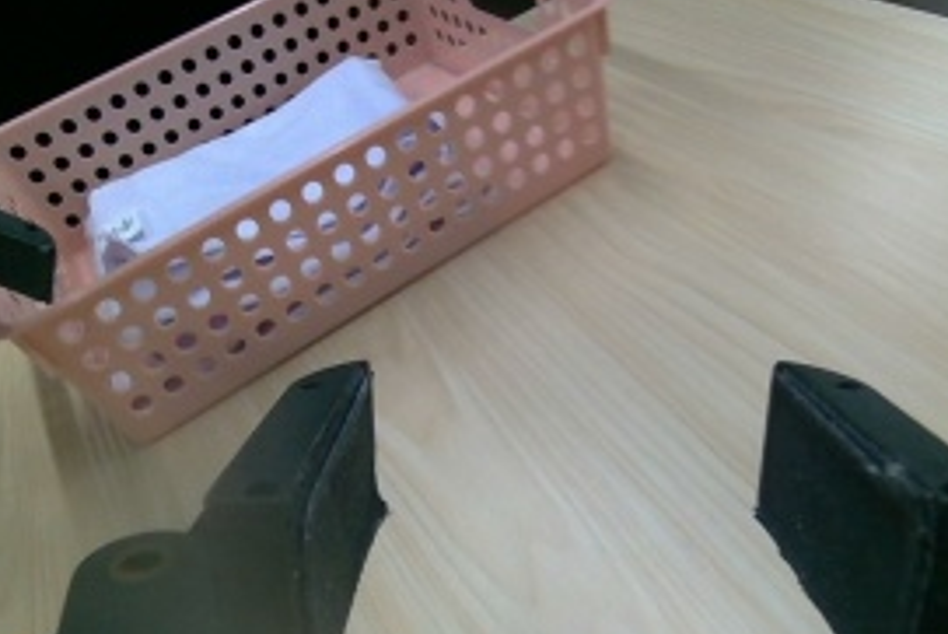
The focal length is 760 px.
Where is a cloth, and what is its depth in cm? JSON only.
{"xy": [271, 145], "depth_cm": 41.3}
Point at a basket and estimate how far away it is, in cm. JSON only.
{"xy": [341, 246], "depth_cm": 33.7}
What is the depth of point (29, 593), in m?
0.295
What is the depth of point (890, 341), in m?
0.274
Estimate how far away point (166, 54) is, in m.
0.430
